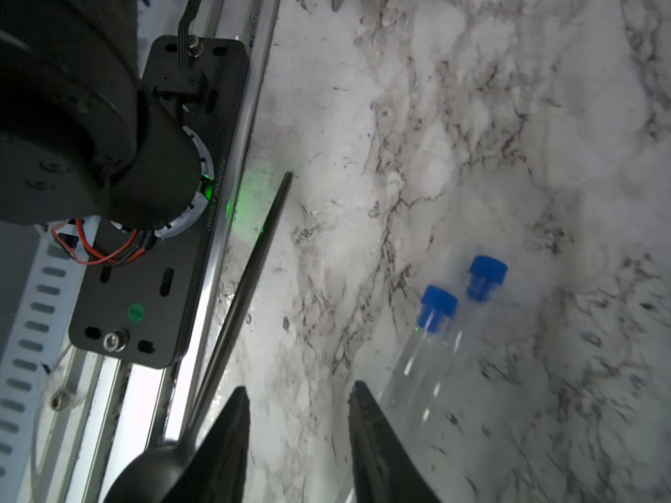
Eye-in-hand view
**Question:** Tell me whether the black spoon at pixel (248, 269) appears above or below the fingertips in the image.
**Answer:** above

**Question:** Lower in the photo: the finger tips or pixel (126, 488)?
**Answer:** pixel (126, 488)

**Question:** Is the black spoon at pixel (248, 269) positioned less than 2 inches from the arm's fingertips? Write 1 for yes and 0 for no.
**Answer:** 0

